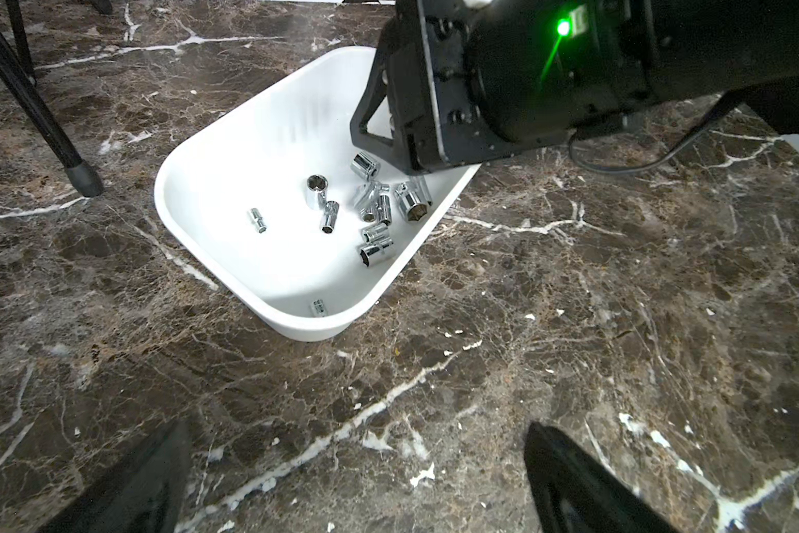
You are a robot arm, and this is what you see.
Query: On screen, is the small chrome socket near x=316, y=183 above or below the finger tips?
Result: The small chrome socket near x=316, y=183 appears above the finger tips in the photo.
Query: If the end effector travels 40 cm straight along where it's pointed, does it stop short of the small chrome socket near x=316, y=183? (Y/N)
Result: N
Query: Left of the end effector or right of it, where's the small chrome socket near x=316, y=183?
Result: The small chrome socket near x=316, y=183 lies to the gripper's left.
